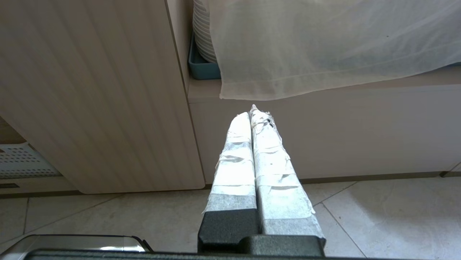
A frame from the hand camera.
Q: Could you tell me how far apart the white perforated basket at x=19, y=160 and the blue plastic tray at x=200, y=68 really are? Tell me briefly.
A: approx 61.4 cm
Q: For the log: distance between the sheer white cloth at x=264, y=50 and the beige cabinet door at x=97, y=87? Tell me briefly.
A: It's about 33.8 cm.
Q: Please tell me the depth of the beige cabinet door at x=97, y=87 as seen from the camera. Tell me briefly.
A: Looks like 45.3 cm.
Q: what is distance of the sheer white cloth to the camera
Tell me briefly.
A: I'd say 45.5 cm.
